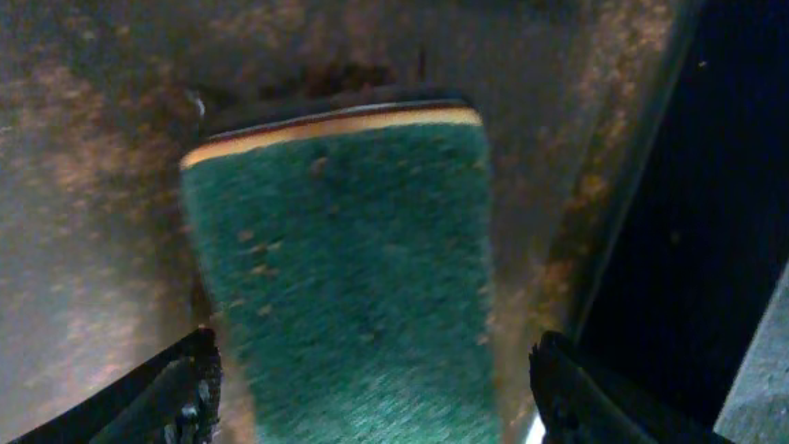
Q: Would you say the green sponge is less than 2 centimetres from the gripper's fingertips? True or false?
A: false
